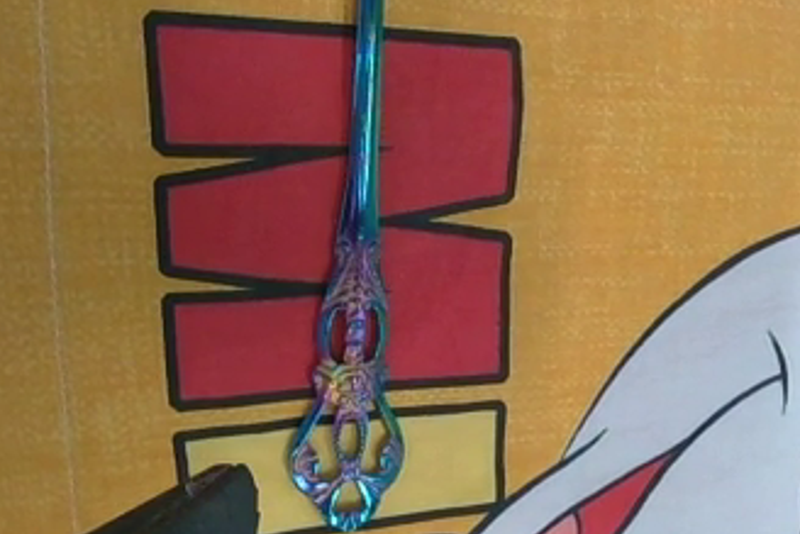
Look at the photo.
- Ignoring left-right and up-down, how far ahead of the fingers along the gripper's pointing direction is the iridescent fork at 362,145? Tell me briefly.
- 7.3 centimetres forward.
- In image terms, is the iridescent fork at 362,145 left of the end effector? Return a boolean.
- True
